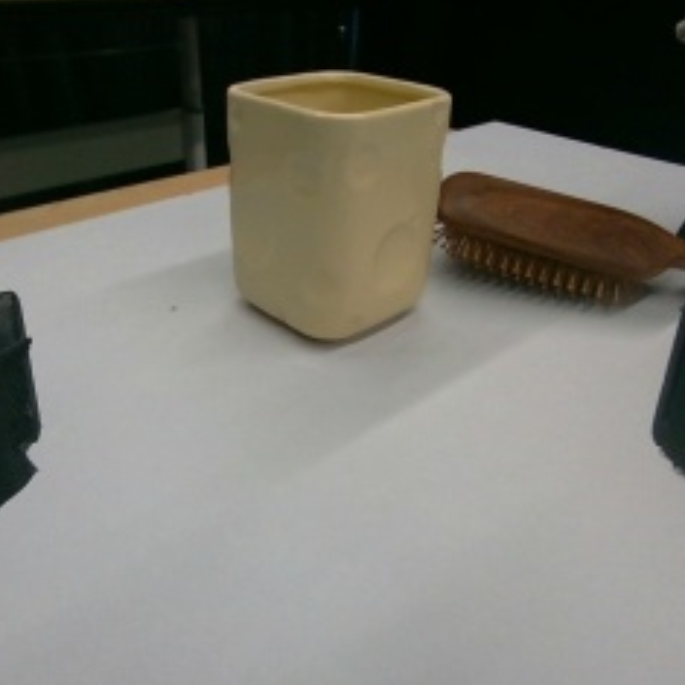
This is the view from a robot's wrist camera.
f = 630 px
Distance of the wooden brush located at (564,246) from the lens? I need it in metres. 0.334 metres.
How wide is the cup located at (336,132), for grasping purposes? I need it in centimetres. 9.6 centimetres.
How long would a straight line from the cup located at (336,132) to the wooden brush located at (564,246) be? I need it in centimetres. 15.7 centimetres.
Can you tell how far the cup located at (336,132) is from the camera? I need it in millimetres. 247 millimetres.
